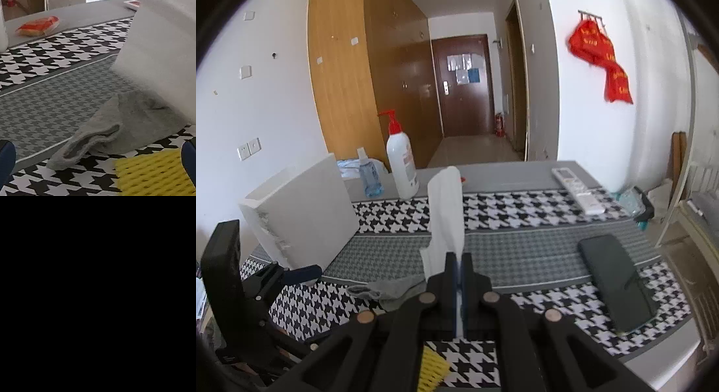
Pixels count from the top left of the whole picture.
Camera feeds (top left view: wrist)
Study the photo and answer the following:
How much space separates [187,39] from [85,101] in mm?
132

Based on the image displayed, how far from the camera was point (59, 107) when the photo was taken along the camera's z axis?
8.89 inches

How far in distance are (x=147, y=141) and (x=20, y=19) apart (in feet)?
1.379

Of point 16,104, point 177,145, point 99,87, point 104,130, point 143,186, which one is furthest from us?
point 99,87

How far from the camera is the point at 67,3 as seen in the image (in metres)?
1.556

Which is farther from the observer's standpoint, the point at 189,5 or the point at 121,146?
the point at 121,146

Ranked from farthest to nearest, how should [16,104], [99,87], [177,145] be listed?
[99,87]
[16,104]
[177,145]

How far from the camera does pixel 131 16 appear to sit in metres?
0.461

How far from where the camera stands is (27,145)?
0.185m

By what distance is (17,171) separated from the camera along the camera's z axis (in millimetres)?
163

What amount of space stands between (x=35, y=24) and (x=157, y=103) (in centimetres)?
27.8

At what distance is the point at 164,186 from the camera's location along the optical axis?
0.467ft

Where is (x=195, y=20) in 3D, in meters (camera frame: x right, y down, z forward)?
(0.084, -0.065, 0.149)

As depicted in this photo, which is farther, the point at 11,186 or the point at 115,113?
the point at 115,113

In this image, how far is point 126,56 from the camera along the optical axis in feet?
0.657

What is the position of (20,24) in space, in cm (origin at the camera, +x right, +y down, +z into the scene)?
(-17.9, -16.7, 41.6)

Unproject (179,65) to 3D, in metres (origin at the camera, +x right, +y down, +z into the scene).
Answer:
(0.076, -0.029, 0.173)

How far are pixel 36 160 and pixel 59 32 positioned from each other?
282mm

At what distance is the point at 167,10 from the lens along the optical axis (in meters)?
0.162

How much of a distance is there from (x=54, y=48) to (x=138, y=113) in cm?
19.4

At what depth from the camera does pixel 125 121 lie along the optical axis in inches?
8.07

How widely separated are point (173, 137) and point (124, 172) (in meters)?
0.072

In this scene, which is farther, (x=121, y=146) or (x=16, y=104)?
(x=16, y=104)
